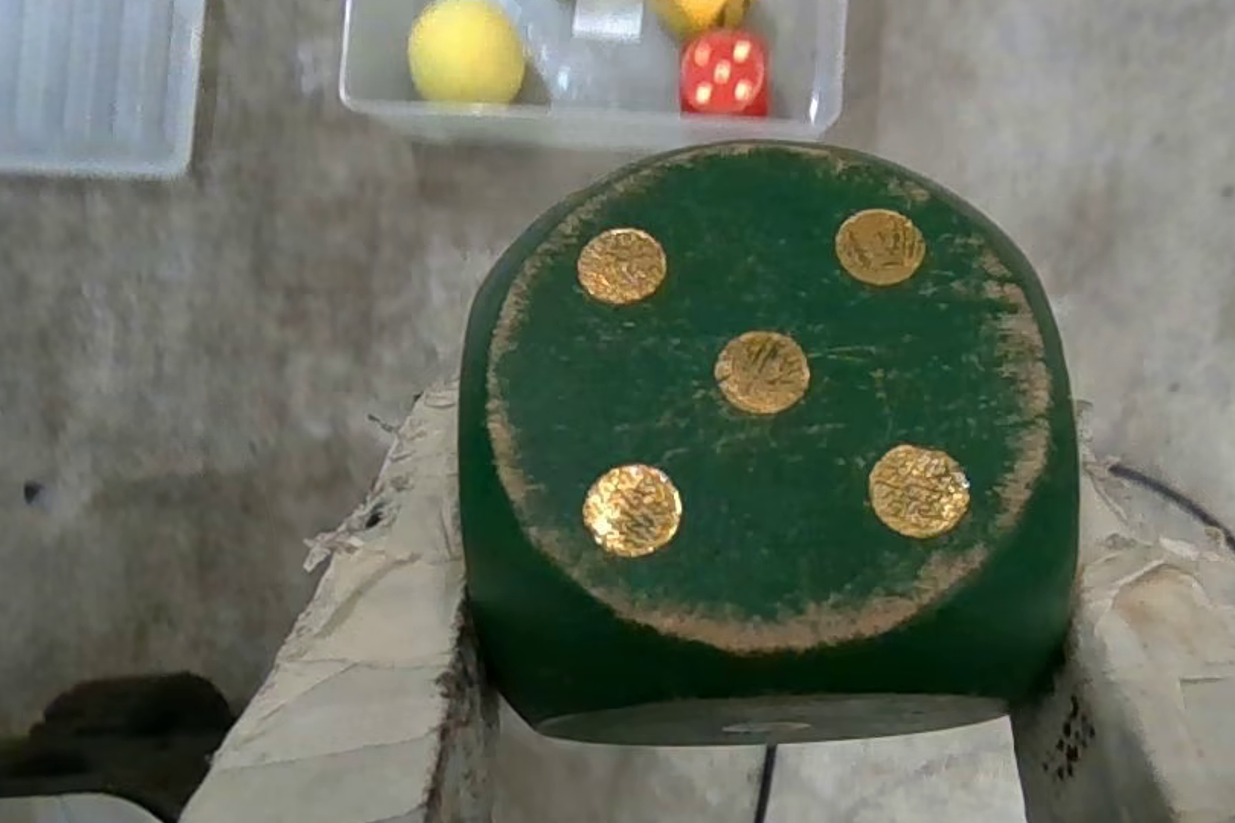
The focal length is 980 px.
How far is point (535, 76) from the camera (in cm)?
58.8
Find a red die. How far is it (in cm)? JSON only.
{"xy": [726, 61], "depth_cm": 52.7}
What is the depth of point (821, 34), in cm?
55.2
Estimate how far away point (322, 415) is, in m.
0.592
